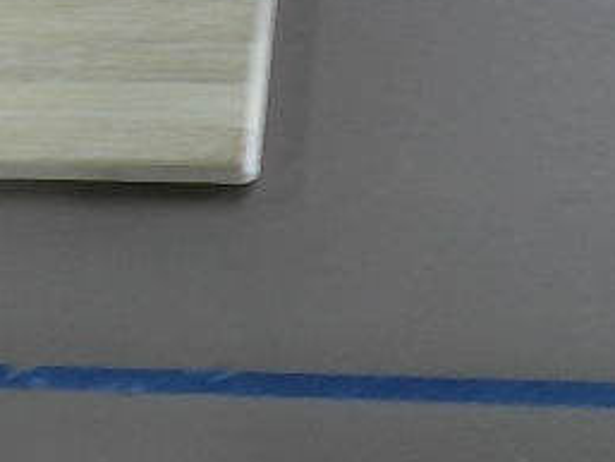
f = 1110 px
Operator: distance camera the point at (22, 120)
1. 74.8 cm 2. 45.9 cm
Robot: 2
Operator: Please report the distance between the lens and the point at (343, 448).
1. 146.1 cm 2. 77.2 cm 3. 40.8 cm
Robot: 3
Operator: What's the z-distance of the point at (415, 424) from the camera?
1. 40.6 cm 2. 19.8 cm
Robot: 1
